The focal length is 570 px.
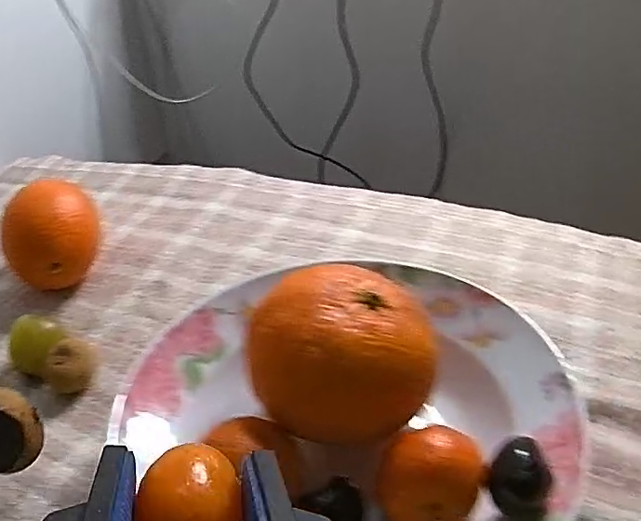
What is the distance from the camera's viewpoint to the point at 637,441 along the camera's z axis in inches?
8.46

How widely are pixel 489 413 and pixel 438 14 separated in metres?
0.457

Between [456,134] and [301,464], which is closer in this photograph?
[301,464]

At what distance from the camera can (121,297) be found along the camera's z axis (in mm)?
314

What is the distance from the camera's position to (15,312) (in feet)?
1.003

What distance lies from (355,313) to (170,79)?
620 millimetres

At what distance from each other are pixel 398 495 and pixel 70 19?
0.610 m

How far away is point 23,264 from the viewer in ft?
0.986

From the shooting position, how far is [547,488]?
162mm

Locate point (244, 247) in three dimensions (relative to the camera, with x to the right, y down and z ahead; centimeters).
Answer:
(-4.6, -0.8, 34.6)

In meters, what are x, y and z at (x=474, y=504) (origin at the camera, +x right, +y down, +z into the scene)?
(0.054, 0.077, 0.172)

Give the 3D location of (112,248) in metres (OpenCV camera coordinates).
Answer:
(-0.134, -0.009, 0.355)

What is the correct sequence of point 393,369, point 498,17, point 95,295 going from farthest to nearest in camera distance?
point 498,17 > point 95,295 > point 393,369

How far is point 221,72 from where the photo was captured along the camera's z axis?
67.1 cm

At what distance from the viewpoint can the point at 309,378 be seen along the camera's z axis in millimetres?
181

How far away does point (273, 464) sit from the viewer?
11.0cm

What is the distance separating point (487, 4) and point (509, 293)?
36.4cm

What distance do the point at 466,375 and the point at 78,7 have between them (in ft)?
1.921

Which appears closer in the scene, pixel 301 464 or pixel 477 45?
pixel 301 464

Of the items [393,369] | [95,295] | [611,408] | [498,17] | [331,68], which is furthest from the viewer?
[331,68]

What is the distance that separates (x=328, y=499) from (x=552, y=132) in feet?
1.719

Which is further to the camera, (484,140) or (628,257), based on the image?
(484,140)

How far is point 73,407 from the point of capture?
24.5 cm
